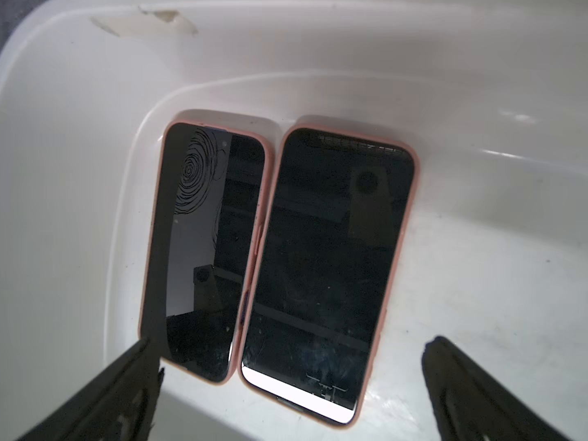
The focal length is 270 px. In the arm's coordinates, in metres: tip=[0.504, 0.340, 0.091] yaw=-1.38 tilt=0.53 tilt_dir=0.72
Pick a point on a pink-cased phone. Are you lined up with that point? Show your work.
Pink-cased phone: at (340, 131)
Spot straight below the gripper: (327, 290)
Error right in the picture ≈ 0.008 m
Error up in the picture ≈ 0.083 m
Picture right, in the arm's axes = (cos(yaw), sin(yaw)) = (cos(-1.38), sin(-1.38)) = (0.190, -0.982)
Picture up, in the arm's axes = (-sin(yaw), cos(yaw)) = (0.982, 0.190)
Move = error right × picture right + error up × picture up = 0.008 × (0.190, -0.982) + 0.083 × (0.982, 0.190) = (0.083, 0.008) m
New position = tip + move = (0.504, 0.340) + (0.083, 0.008) = (0.587, 0.348) m
Length of the move = √(0.083² + 0.008²) = 0.083 m
Lined up (within 0.02 m)? 0.083 ≥ 0.02, so no
